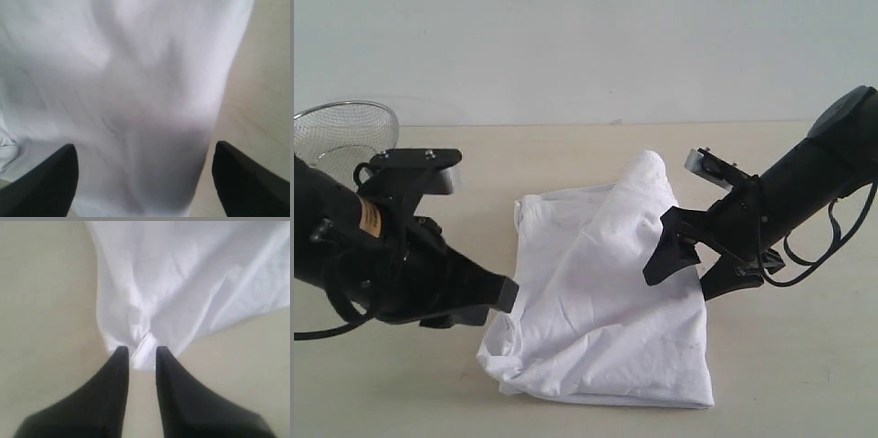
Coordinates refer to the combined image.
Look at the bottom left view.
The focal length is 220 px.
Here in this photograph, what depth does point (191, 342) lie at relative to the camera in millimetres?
255

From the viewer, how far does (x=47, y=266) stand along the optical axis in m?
0.220

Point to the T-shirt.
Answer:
[181, 280]

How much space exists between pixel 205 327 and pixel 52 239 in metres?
0.185

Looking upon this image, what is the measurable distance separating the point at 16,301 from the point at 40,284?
2.8 cm

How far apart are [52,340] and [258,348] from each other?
239 millimetres

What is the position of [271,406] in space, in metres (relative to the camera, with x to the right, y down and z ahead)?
(0.159, 0.110, 0.282)

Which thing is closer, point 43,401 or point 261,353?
point 43,401

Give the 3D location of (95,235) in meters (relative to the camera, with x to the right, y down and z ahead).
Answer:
(-0.050, -0.087, 0.231)

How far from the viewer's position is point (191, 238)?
0.834ft

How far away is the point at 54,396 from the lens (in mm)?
219

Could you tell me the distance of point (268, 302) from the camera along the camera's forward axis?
278mm

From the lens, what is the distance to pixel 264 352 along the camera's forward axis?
0.280 m

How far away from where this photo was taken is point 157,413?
0.243 metres

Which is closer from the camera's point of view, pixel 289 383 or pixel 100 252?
pixel 100 252

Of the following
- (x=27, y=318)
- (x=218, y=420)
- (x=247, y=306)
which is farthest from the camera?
(x=247, y=306)

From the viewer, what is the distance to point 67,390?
0.222m

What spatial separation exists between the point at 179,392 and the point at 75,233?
20.3 centimetres
